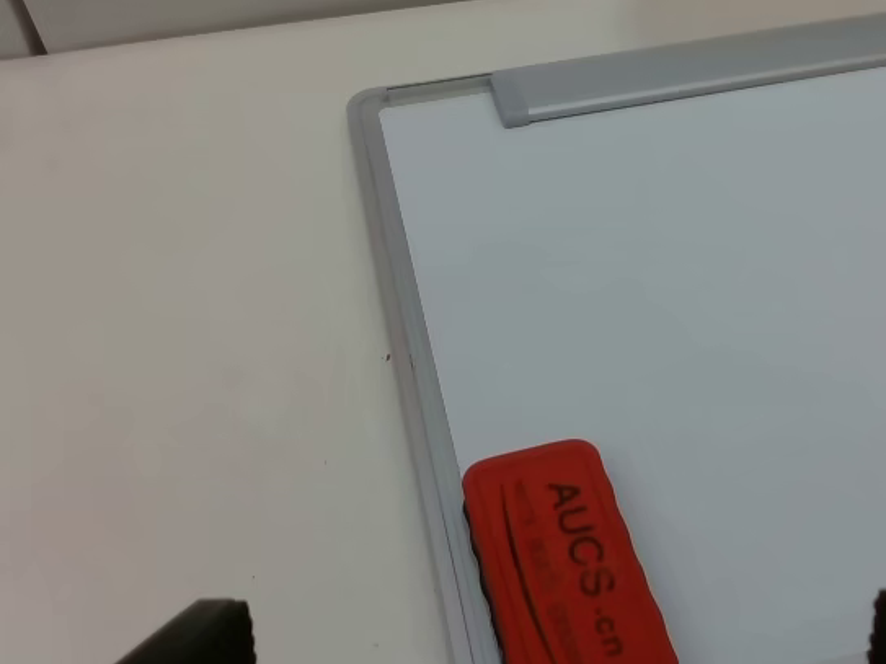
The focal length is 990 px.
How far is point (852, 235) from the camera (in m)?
0.490
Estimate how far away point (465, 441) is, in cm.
41.1
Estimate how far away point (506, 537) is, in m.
0.371
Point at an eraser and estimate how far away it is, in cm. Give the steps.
Position in the image: (570, 584)
Edge pixels: (490, 607), (642, 567)
Size in the image = sqrt((642 - 490)^2 + (607 - 567)^2) = 157 px
Real size ≈ 5.7 cm
Depth = focal length * real size / size in the image = 990 * 5.7 / 157 = 35.9 cm
